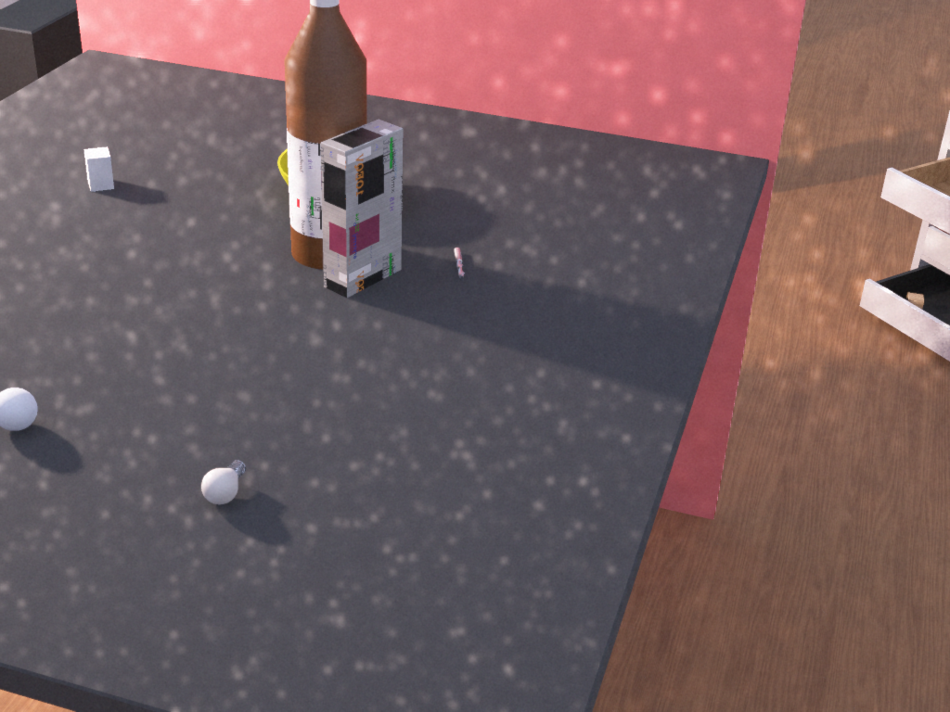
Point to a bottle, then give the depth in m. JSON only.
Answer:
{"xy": [319, 115], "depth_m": 1.419}

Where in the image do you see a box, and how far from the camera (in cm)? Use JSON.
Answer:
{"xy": [362, 207], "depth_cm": 142.9}

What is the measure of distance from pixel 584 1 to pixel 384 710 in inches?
44.51

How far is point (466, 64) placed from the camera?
190.1 cm

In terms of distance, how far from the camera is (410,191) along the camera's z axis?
1702mm

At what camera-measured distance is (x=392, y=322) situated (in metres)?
1.430

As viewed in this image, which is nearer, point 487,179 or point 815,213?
point 487,179

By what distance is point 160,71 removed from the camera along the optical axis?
2.015 m

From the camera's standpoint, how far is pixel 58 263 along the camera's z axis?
4.944 feet

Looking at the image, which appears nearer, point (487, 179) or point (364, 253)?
point (364, 253)

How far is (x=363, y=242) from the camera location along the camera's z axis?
1.453 m

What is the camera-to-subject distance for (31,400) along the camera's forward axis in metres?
1.227

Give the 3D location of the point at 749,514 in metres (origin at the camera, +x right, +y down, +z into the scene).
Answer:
(0.449, 0.261, 2.187)

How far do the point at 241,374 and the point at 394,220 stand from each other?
267mm

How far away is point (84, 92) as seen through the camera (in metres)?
1.935

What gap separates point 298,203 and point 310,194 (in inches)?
0.95

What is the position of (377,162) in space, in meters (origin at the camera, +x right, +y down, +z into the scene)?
(-0.104, -0.206, 1.420)

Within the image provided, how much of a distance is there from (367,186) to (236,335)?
21.1 cm

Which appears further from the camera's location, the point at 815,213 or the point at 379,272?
the point at 815,213
